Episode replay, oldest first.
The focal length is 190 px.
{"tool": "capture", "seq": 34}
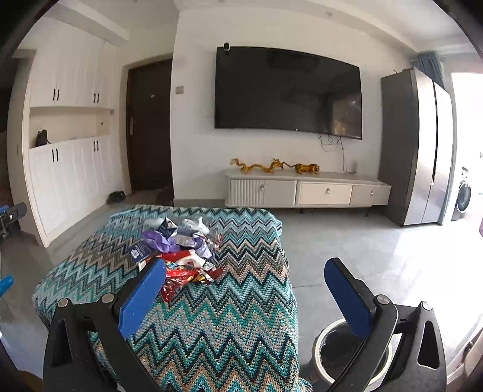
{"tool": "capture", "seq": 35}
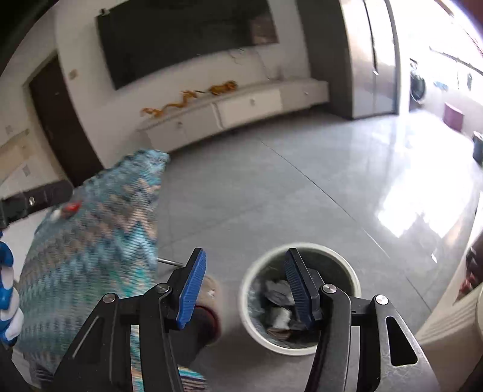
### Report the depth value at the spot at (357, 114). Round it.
5 feet.

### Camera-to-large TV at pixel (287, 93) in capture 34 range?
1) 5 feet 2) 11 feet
1) 5 feet

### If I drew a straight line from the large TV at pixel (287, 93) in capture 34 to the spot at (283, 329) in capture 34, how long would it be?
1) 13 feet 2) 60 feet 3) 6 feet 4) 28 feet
3) 6 feet

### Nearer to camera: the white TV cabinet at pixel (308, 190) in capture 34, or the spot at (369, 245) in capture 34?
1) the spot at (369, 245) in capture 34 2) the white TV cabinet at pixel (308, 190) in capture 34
1) the spot at (369, 245) in capture 34

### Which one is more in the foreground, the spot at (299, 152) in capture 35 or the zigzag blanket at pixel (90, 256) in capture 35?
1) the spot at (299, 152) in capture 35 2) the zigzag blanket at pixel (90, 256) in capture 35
2) the zigzag blanket at pixel (90, 256) in capture 35

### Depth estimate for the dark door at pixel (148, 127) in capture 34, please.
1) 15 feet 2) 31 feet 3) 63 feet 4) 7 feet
4) 7 feet

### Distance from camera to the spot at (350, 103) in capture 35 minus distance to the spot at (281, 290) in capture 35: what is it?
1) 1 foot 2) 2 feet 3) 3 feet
3) 3 feet

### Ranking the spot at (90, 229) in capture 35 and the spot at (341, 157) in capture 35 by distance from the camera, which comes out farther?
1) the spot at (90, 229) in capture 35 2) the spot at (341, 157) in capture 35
2) the spot at (341, 157) in capture 35

